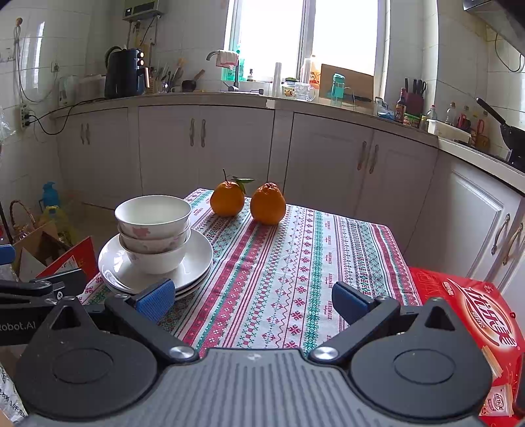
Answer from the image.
Operator: If you faced the camera, which of your ears, right or left, would be nearer to the bowl near (163, 263)?
Robot: right
Operator: Suppose the image were accidentally flipped left-to-right. On which side of centre would the bowl near (163, 263) then be, right or left?
Robot: right
